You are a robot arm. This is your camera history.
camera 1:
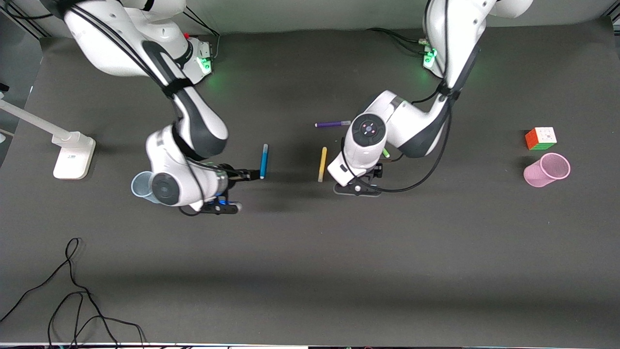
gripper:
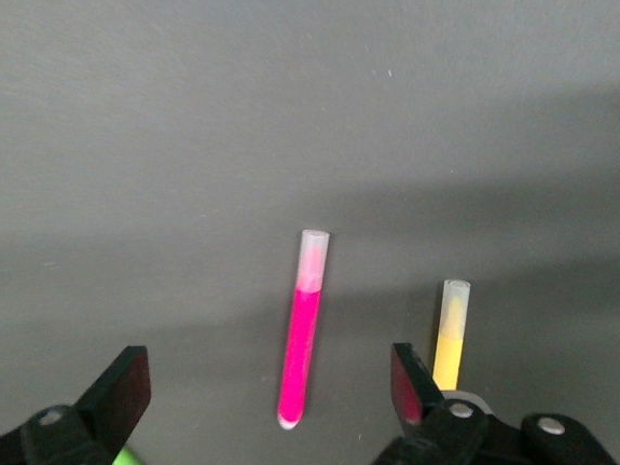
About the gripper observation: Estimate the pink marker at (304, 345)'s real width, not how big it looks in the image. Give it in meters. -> 0.018
